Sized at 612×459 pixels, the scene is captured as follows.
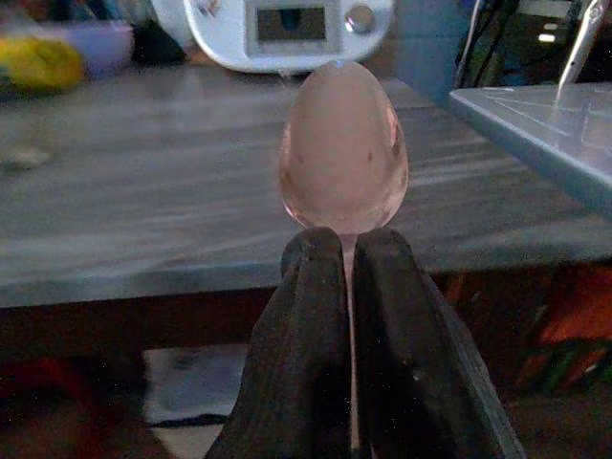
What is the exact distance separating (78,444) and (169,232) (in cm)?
84.2

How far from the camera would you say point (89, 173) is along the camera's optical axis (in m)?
0.278

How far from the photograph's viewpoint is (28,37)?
45.4 cm

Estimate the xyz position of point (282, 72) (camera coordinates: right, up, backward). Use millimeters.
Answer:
(-30, 204, -518)

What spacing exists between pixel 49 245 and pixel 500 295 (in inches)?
9.77

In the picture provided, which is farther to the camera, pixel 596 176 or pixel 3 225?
pixel 596 176

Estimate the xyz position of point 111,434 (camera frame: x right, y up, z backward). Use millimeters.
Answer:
(-426, -466, -845)

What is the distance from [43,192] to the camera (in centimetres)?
25.3

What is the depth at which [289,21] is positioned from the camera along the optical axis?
51.3 centimetres

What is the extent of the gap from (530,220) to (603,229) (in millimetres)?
37

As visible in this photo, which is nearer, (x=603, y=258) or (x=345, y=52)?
(x=603, y=258)

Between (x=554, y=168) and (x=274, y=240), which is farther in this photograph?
(x=554, y=168)

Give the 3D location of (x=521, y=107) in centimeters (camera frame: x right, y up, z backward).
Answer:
(24.3, 13.0, -42.8)

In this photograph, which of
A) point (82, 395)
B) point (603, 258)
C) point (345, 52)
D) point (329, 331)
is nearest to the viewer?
point (329, 331)

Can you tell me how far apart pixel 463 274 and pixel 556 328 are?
0.719m

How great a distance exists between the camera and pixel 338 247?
8.9 centimetres

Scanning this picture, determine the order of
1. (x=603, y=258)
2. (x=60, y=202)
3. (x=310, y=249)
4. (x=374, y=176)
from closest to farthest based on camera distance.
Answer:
(x=310, y=249)
(x=374, y=176)
(x=603, y=258)
(x=60, y=202)

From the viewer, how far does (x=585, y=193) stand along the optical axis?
29.4 cm

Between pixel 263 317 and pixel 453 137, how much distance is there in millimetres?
305

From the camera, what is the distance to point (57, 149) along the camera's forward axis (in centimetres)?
31.9

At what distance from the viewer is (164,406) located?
0.631 meters

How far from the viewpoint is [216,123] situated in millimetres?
374
